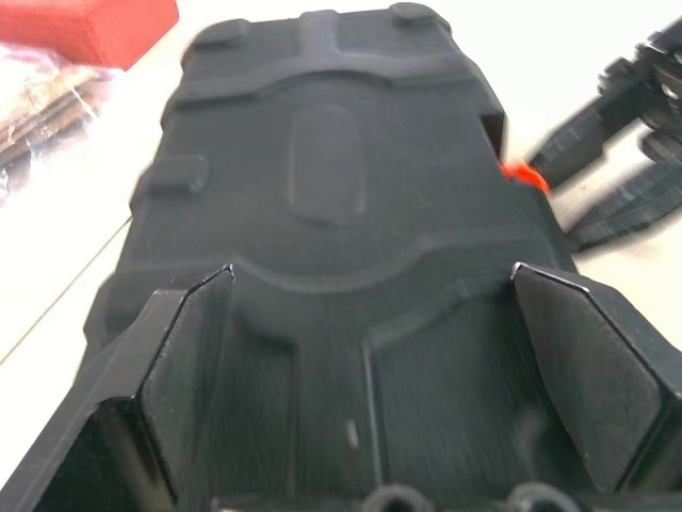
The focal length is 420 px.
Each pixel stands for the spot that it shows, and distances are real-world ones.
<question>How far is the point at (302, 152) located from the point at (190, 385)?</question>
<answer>Around 8.6 cm</answer>
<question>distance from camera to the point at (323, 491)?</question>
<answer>Around 7.7 cm</answer>
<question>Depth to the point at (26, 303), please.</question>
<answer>Around 17.2 cm</answer>
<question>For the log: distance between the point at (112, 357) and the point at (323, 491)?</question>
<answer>Around 4.4 cm</answer>
